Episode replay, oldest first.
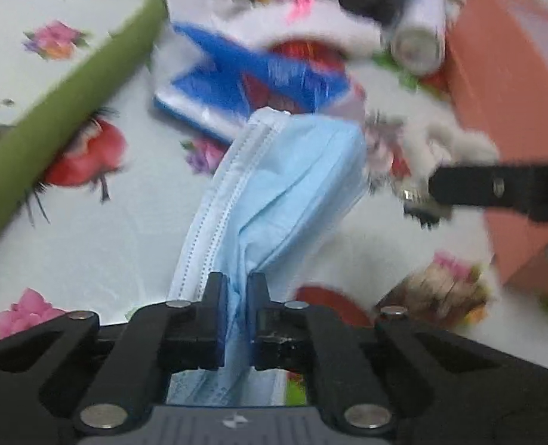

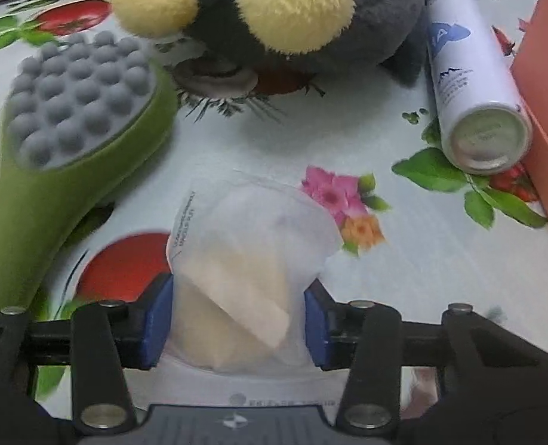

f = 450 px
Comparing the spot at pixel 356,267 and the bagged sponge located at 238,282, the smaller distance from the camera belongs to the bagged sponge located at 238,282.
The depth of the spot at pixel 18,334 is 0.079 m.
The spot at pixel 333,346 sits 0.106 m from the camera.
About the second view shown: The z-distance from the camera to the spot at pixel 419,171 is 0.271 m.
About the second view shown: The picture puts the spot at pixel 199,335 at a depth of 0.137 m.
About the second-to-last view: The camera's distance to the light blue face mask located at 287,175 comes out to 0.187 m.
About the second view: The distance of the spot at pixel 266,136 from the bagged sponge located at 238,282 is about 0.147 m.
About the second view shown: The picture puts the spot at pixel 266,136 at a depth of 0.269 m.
